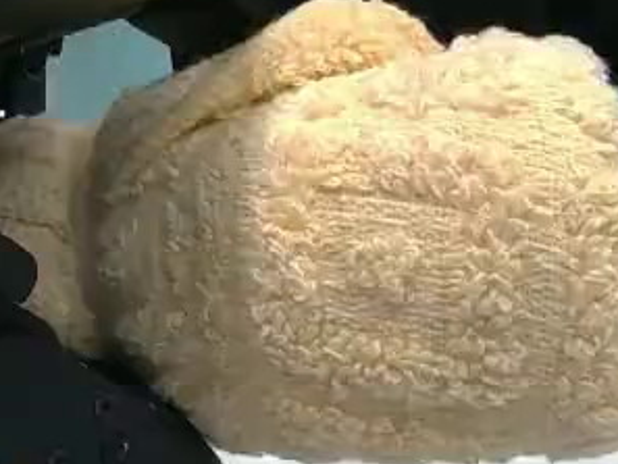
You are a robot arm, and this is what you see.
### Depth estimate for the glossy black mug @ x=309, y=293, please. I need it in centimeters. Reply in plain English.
I don't see any glossy black mug in this image.

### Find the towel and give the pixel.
x=402, y=229

